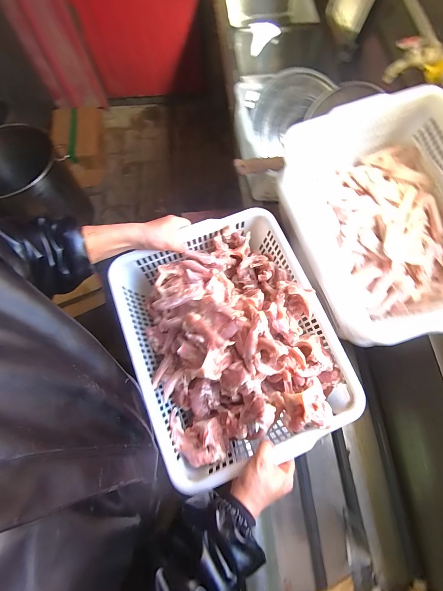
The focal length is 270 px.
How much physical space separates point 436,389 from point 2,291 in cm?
120.7

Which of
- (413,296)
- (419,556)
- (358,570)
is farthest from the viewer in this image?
(419,556)

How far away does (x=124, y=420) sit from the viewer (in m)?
0.344

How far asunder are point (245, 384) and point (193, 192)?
1.845m

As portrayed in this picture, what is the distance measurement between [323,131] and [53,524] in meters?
0.766

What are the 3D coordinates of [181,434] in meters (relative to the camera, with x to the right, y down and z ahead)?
(-0.080, 0.279, 0.533)

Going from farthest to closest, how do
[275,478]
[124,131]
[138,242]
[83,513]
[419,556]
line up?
[124,131] → [419,556] → [138,242] → [275,478] → [83,513]

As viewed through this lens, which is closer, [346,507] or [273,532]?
[346,507]

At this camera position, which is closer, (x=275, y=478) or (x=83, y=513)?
(x=83, y=513)

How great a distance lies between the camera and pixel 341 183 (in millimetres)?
687

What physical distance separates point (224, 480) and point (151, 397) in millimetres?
195

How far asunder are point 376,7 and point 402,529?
6.440 ft

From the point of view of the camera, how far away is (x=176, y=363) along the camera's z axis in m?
0.581

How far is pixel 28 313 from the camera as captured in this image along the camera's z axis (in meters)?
0.275

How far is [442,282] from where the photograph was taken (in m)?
0.639

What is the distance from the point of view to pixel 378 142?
0.691m

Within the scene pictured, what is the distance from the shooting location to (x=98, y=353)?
35.0 centimetres

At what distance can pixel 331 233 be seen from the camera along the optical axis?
0.672 m

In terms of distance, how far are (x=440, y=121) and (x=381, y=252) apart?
0.331 m

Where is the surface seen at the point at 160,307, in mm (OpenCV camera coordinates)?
(-122, 23, 531)

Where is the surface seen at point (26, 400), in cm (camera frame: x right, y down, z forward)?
(-16.3, 8.8, 22.3)

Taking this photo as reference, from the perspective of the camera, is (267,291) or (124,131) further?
(124,131)

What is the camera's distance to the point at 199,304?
554mm
